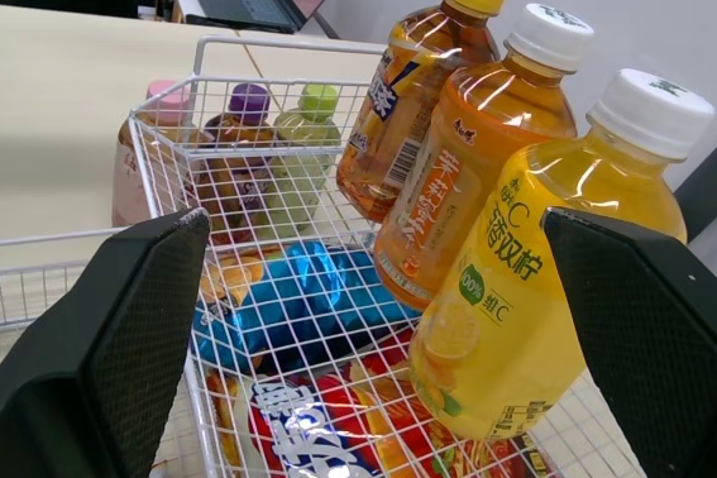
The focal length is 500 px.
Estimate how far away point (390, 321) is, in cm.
34.9
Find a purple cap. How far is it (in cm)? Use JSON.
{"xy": [248, 104], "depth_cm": 39.9}
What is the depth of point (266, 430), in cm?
26.8
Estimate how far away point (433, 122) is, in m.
0.256
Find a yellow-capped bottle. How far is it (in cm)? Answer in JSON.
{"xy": [496, 354], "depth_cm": 20.8}
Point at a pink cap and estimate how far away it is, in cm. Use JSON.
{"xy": [178, 98], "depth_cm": 32.4}
